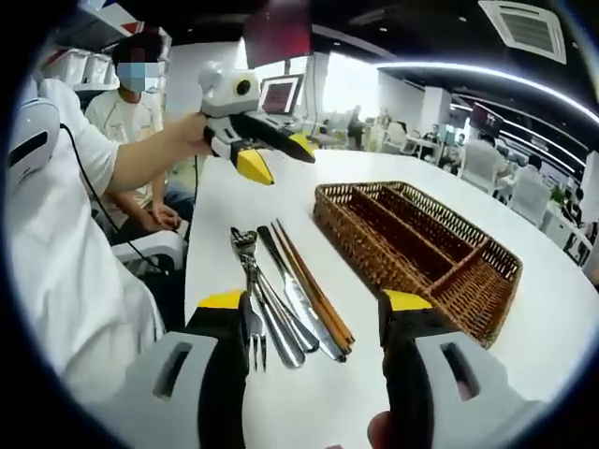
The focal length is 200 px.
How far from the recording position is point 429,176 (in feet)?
2.55

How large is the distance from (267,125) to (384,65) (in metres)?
5.06

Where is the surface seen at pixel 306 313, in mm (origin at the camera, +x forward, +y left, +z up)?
(182, 3, -105)

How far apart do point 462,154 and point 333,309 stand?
219.9cm

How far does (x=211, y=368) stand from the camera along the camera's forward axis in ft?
0.15

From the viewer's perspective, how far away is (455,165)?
9.805 ft

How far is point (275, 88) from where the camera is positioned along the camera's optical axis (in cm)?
86.7

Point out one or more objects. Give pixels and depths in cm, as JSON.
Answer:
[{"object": "compartmented wicker tray", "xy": [421, 245], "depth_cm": 23.8}]

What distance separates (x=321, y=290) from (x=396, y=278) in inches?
3.21

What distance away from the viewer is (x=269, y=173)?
0.20 m

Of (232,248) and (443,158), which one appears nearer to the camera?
(232,248)

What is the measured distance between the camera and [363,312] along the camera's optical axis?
0.19 meters

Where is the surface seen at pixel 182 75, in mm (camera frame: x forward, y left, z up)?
(2440, 2313, 2465)

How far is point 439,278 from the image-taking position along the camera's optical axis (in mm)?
208

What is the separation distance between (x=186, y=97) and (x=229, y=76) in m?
3.76

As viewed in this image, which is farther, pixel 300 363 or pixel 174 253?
pixel 174 253

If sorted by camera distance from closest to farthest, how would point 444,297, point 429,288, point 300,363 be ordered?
1. point 300,363
2. point 429,288
3. point 444,297

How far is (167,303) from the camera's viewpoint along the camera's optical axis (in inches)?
10.72
